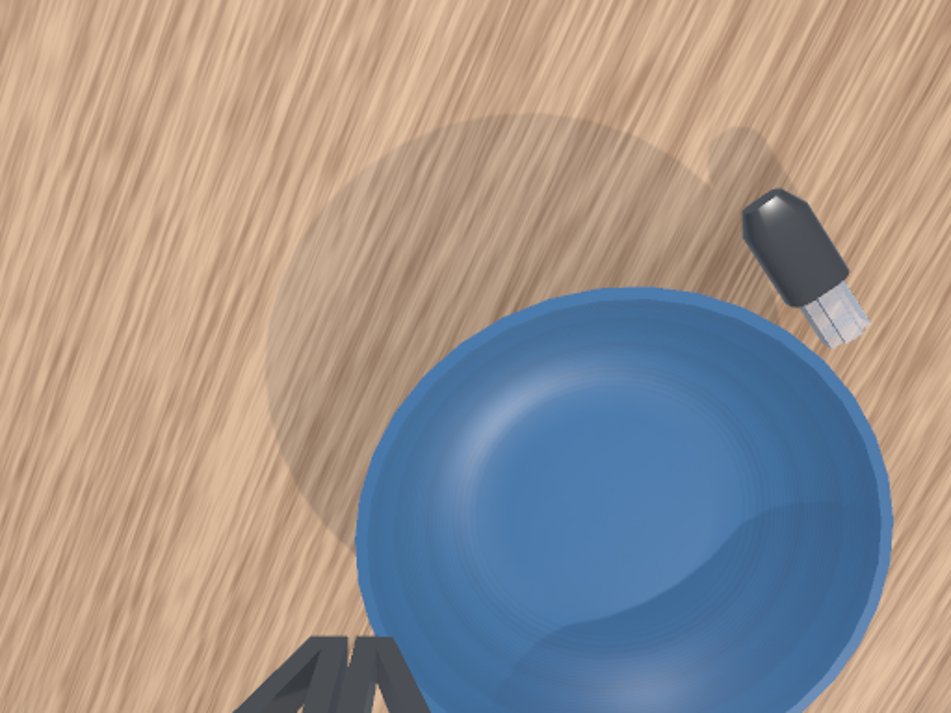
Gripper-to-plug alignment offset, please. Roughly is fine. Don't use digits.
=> Ten centimetres to the right, two centimetres up
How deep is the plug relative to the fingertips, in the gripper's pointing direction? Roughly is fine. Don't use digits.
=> Thirteen centimetres
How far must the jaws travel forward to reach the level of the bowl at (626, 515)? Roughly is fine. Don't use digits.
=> Fourteen centimetres
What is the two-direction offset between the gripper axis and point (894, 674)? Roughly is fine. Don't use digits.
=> Fourteen centimetres to the right, ten centimetres down
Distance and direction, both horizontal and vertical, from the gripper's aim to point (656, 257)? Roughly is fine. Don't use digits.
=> Six centimetres to the right, two centimetres up
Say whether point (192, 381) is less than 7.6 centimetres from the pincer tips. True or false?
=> False
